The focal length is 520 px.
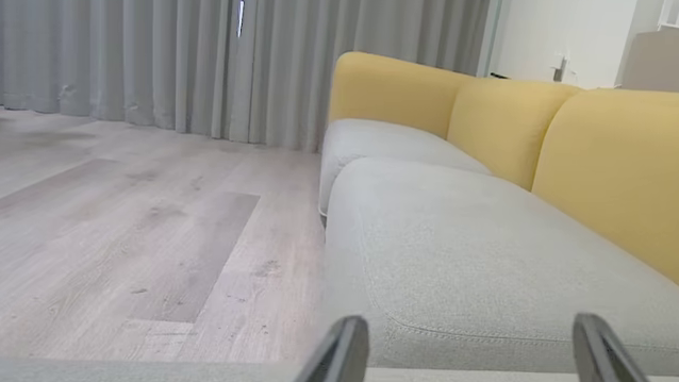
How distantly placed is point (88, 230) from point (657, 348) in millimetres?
1549

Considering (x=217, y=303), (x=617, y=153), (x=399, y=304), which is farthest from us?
(x=217, y=303)

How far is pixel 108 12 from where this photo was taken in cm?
347.2

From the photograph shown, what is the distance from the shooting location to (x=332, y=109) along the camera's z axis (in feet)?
9.36

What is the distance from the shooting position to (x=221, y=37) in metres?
3.50

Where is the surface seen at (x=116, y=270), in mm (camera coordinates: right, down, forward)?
(-536, 204, 1413)

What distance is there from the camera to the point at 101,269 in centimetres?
140.2

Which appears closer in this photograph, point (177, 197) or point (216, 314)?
point (216, 314)

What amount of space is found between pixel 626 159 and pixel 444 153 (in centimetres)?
84.6

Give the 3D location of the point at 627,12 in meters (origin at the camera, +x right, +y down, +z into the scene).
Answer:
(0.969, -0.623, 1.729)

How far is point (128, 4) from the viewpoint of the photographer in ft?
11.37

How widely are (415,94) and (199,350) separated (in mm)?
1949

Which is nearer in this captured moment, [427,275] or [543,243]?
[427,275]

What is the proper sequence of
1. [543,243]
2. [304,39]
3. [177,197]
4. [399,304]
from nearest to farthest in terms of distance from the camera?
[399,304] < [543,243] < [177,197] < [304,39]

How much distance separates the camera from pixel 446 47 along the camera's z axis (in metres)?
3.51

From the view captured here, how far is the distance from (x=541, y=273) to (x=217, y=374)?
1.489 feet

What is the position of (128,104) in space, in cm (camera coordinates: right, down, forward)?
(-120.9, -48.0, 356.9)

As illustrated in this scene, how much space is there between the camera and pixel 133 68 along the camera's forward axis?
3.53m

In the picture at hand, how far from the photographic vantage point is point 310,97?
3.57 meters

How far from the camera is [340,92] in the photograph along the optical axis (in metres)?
2.79

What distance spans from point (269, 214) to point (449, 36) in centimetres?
204.1

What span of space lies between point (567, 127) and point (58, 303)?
4.298 feet

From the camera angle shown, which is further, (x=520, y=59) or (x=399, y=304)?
(x=520, y=59)
